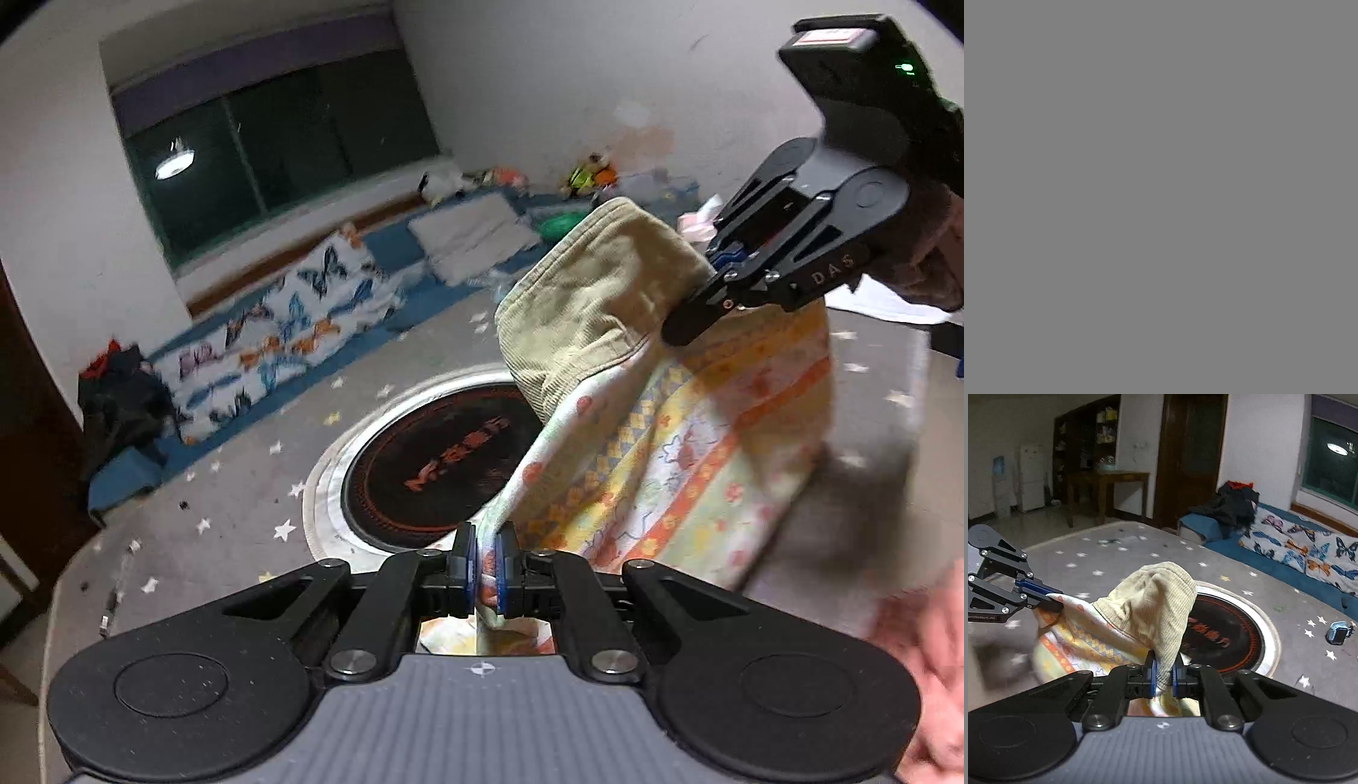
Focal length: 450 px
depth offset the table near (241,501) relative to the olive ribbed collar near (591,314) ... 0.256 m.
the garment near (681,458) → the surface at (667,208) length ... 1.929 m.
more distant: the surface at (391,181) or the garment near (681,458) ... The surface at (391,181).
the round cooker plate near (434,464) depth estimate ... 0.410 m.
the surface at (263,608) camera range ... 0.074 m.
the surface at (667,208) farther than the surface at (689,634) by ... 1.649 m.
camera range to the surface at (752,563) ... 0.225 m.
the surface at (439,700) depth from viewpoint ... 0.051 m.
